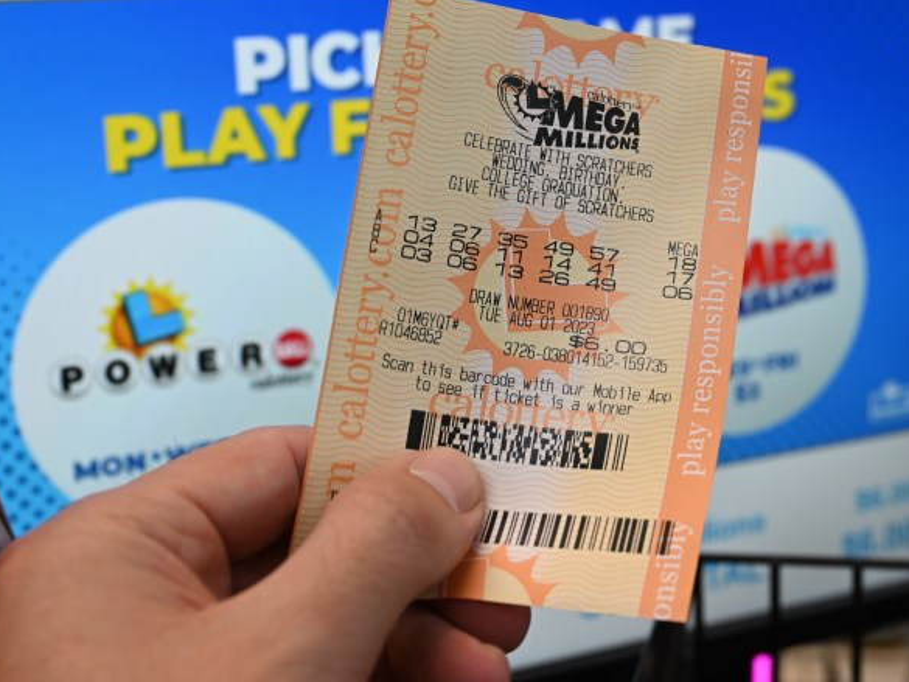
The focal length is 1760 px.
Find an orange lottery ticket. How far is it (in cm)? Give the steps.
Location: (547, 294)
Endpoints: (533, 14), (557, 606)
Apparent size = √((557 - 533)² + (606 - 14)²) = 592 px
Physical size ≈ 12.3 cm
Distance from the camera = focal length × physical size / apparent size = 1760 × 12.3 / 592 = 36.6 cm
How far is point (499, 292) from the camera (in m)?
0.366
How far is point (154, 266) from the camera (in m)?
0.451
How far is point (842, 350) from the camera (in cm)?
52.7
